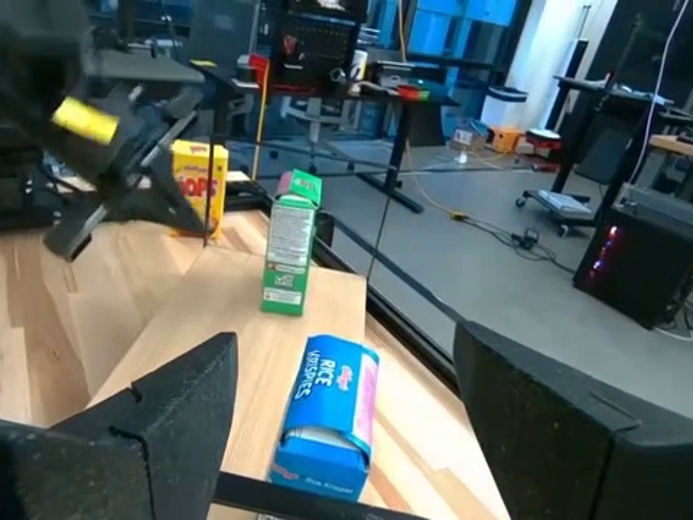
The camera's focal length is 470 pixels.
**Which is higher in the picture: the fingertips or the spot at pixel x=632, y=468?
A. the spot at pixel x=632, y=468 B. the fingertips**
B. the fingertips

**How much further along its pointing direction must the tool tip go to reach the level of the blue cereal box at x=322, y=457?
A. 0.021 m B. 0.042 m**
B. 0.042 m

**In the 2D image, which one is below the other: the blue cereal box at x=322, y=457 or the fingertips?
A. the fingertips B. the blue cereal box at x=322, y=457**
B. the blue cereal box at x=322, y=457

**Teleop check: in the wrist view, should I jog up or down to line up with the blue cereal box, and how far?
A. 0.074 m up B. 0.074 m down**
B. 0.074 m down

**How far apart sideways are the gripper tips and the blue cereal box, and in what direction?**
0.004 m left

